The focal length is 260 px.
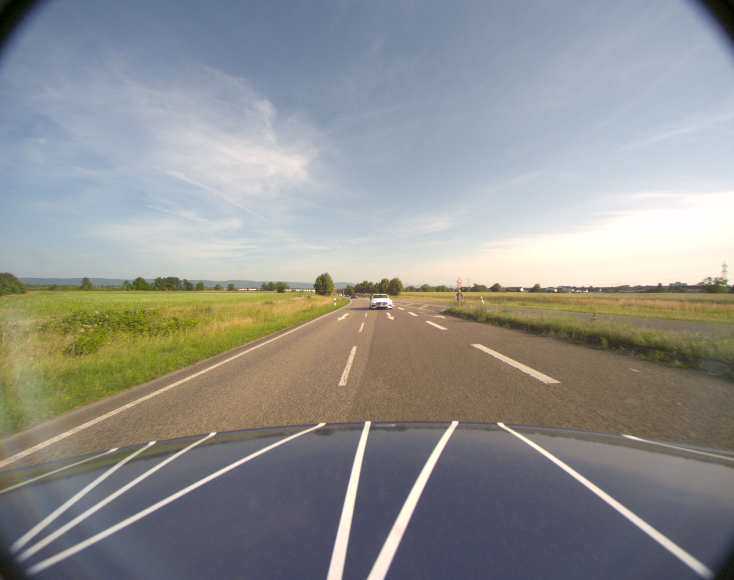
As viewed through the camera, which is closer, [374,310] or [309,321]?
[309,321]

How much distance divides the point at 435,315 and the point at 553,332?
28.9 feet

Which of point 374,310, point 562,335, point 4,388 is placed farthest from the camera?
point 374,310

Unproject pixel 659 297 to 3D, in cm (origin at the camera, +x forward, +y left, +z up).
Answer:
(2986, -3377, -50)

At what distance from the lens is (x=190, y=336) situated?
10337mm

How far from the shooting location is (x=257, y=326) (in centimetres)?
1356

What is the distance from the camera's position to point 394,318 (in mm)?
16040

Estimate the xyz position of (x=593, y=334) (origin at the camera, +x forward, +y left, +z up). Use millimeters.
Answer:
(7074, -6190, -1151)

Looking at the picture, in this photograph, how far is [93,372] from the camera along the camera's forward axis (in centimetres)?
586

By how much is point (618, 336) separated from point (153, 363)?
1190 centimetres

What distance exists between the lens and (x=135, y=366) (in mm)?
6103

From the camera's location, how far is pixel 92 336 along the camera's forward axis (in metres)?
9.00

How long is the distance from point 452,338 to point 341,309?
18322mm

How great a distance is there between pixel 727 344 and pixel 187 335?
51.7ft

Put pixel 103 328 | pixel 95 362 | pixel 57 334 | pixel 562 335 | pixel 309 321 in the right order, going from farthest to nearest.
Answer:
pixel 309 321
pixel 103 328
pixel 57 334
pixel 562 335
pixel 95 362

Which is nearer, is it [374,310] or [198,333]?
[198,333]

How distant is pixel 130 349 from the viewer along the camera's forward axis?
27.6 feet

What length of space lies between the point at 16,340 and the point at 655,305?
41.7 meters

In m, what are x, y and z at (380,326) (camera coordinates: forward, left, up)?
(12.15, -0.58, -1.57)

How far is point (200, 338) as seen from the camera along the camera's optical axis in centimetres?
990

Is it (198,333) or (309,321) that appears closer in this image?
(198,333)

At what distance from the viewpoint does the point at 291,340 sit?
9479 millimetres

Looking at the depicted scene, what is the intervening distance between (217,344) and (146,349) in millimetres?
2563
